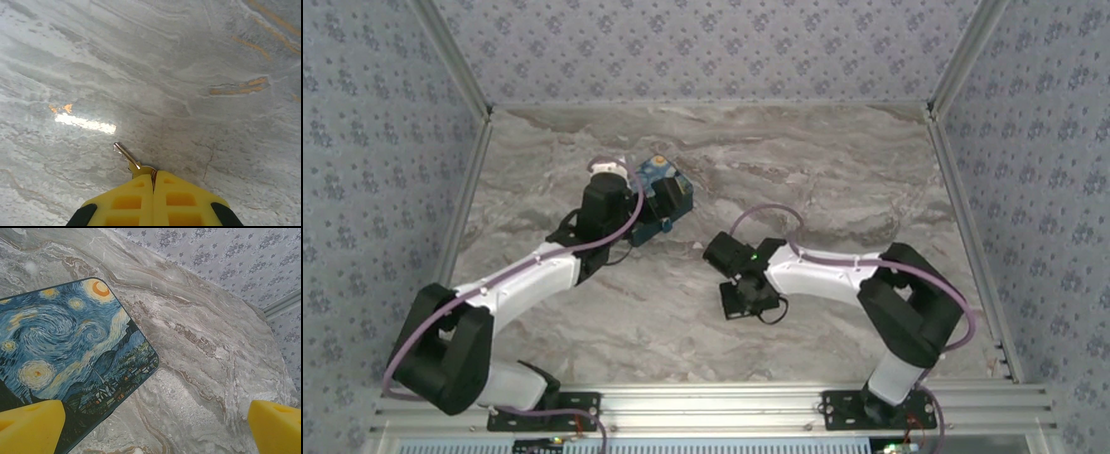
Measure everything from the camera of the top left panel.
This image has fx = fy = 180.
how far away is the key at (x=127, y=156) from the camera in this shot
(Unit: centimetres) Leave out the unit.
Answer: 9.1
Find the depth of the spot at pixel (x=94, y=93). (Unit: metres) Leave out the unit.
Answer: 0.082
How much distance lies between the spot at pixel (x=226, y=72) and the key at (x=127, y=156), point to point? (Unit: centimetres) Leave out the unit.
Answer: 5.9
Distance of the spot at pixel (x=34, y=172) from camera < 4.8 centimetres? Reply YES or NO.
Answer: NO.
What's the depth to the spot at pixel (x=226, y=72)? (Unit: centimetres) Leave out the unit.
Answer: 7.5
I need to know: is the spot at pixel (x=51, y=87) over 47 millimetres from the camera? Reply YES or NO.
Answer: YES.
